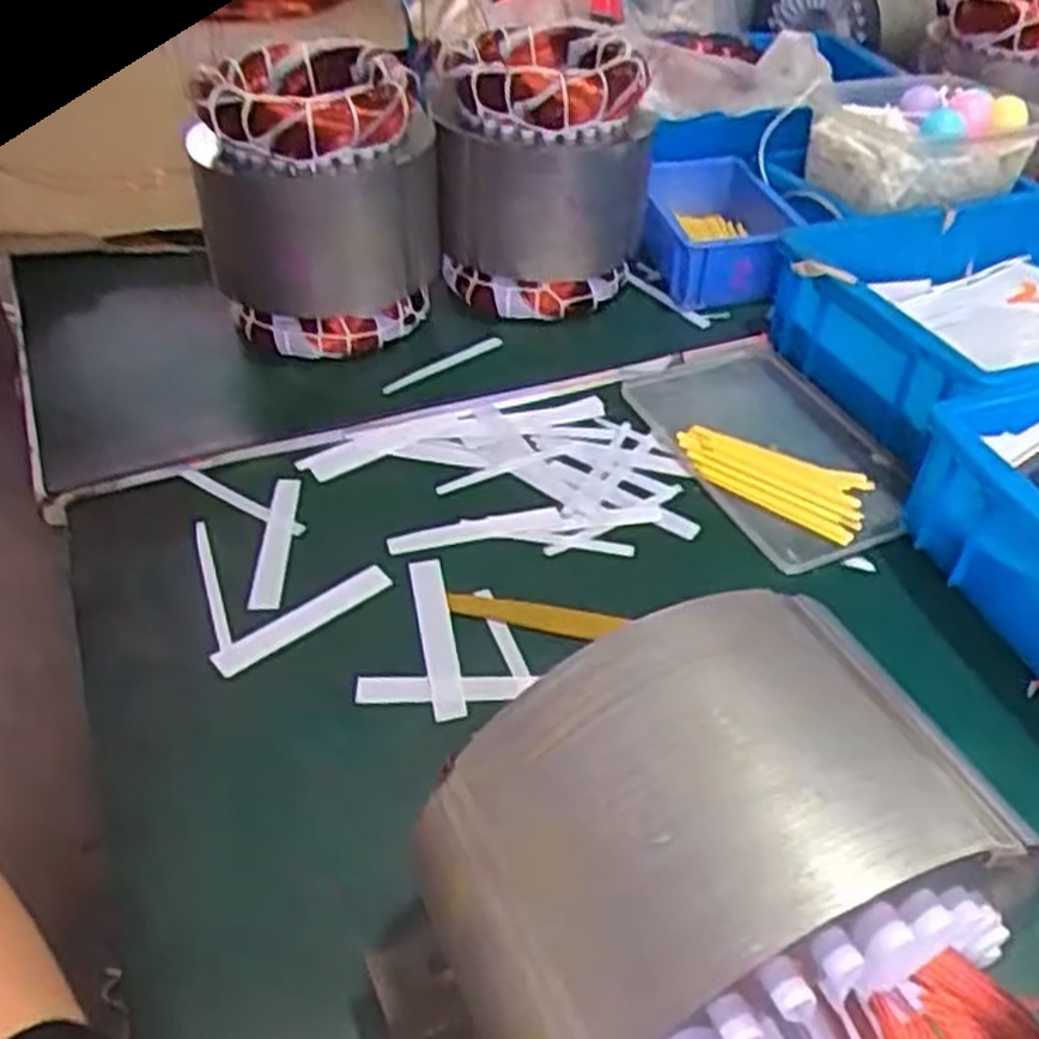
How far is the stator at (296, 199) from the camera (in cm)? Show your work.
Edges: (316, 40), (314, 360)
True span ~ 20.8 cm
Apparent span = sqrt((316 - 314)**2 + (360 - 40)**2) = 320 px
Focal length ~ 1010 px
Depth = focal length * true span / apparent span = 1010 * 20.8 / 320 = 65.7 cm
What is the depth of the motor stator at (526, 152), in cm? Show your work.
Edges: (540, 24), (540, 321)
True span ~ 21.2 cm
Apparent span = 321 - 24 = 297 px
Depth = focal length * true span / apparent span = 1010 * 21.2 / 297 = 72.1 cm
